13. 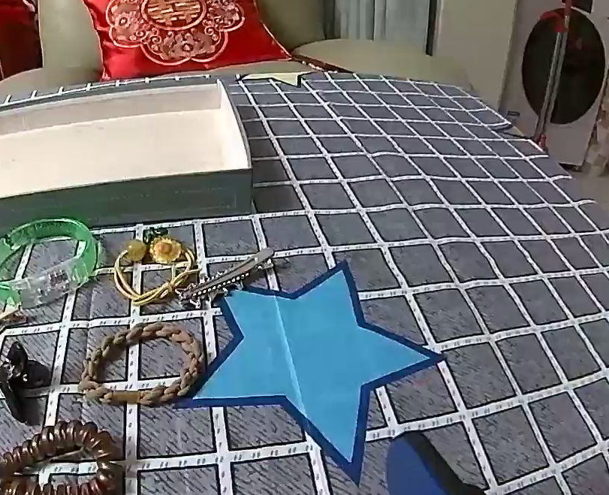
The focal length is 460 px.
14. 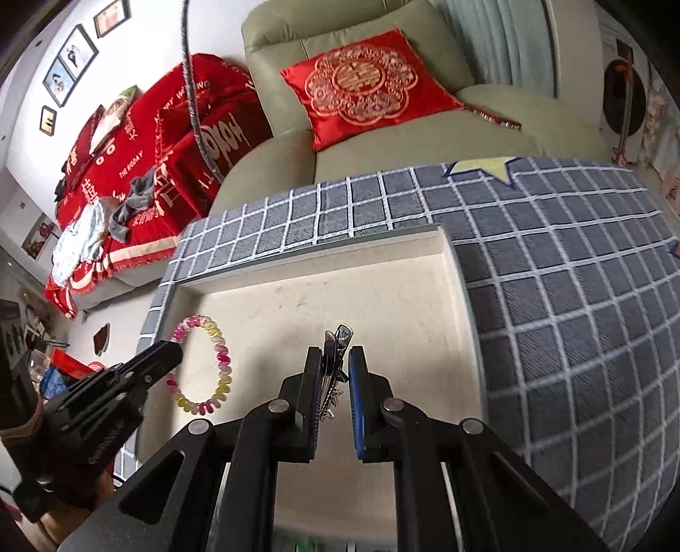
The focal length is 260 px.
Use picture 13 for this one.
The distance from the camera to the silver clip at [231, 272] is 26.4 centimeters.
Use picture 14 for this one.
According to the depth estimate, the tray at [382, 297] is 20.4 centimeters from the camera.
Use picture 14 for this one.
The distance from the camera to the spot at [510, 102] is 41.8 centimeters.
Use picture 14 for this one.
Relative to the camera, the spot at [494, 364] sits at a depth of 14.8 centimeters.
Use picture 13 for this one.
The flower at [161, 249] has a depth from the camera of 27.0 centimeters.
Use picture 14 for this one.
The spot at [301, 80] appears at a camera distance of 58.8 centimeters.
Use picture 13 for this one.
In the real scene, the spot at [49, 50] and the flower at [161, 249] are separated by 108.8 centimeters, point to point.
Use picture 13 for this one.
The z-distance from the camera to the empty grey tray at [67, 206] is 27.6 centimeters.
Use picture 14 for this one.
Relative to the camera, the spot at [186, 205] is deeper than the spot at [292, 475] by 56.8 centimeters.
